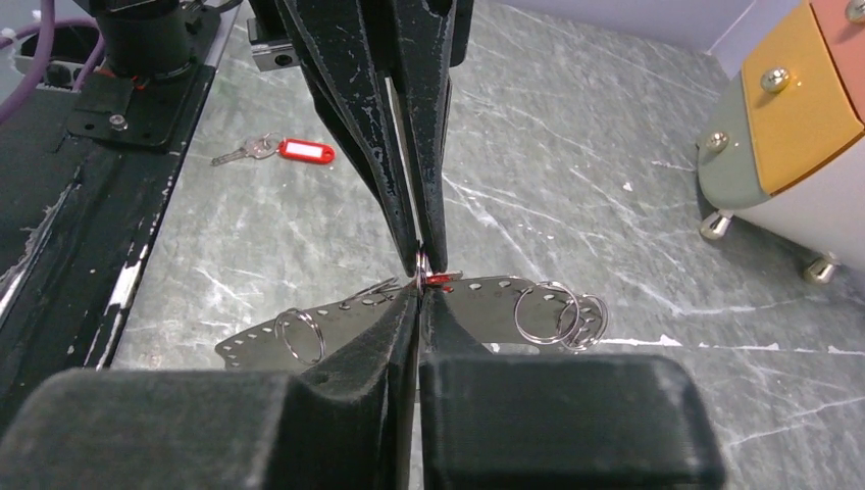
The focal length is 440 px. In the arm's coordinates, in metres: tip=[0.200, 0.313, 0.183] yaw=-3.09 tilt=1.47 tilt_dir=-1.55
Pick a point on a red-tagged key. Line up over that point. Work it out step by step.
Red-tagged key: at (301, 150)
Where the gripper would land: (423, 298)
Offset right in the image: about -0.079 m
Offset up in the image: about 0.220 m
Image right, in the arm's axes = (cos(yaw), sin(yaw)) = (cos(-3.09), sin(-3.09)) = (-0.999, -0.052)
Image up, in the arm's axes = (-sin(yaw), cos(yaw)) = (0.052, -0.999)
Move = offset right * image right + offset up * image up = -0.079 * (-0.999, -0.052) + 0.220 * (0.052, -0.999) = (0.090, -0.216) m
Goal = tip + move = (0.200, 0.313) + (0.090, -0.216) = (0.290, 0.097) m
Distance to move = sqrt(0.090^2 + (-0.216)^2) = 0.234 m
Already lined up (within 0.02 m)? 0.234 >= 0.02, so no
